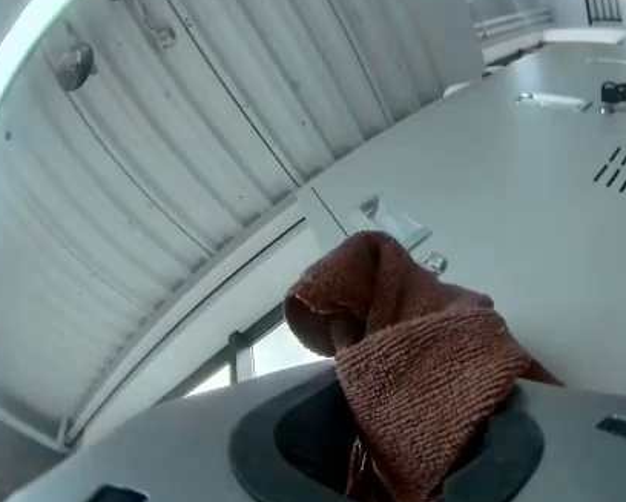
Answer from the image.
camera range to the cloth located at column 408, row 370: 2.6 in.
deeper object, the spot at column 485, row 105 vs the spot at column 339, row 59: The spot at column 339, row 59.
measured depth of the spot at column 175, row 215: 53.2 in.
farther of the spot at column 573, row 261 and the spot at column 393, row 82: The spot at column 393, row 82.
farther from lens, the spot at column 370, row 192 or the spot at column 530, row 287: The spot at column 370, row 192.
